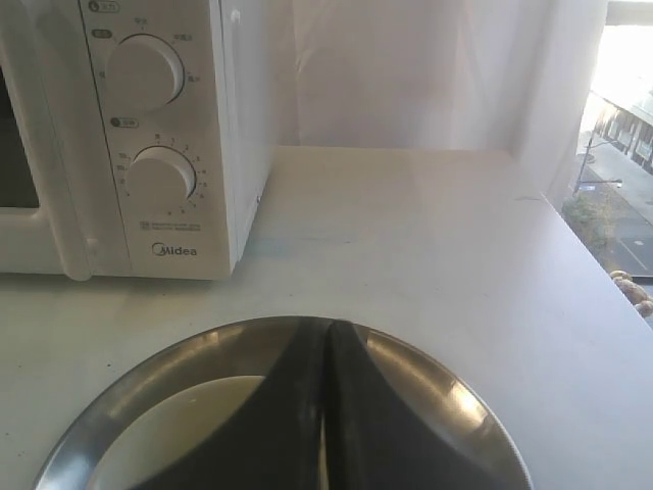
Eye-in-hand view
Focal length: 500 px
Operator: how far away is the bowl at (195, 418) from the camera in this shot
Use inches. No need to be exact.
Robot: Around 9 inches
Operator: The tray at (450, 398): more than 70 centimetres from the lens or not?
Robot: No
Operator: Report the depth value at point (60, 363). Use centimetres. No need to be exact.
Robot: Around 37 centimetres
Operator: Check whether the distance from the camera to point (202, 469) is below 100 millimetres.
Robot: Yes
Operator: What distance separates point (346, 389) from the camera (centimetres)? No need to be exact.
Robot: Around 9 centimetres
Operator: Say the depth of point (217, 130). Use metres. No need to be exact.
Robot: Around 0.36 metres
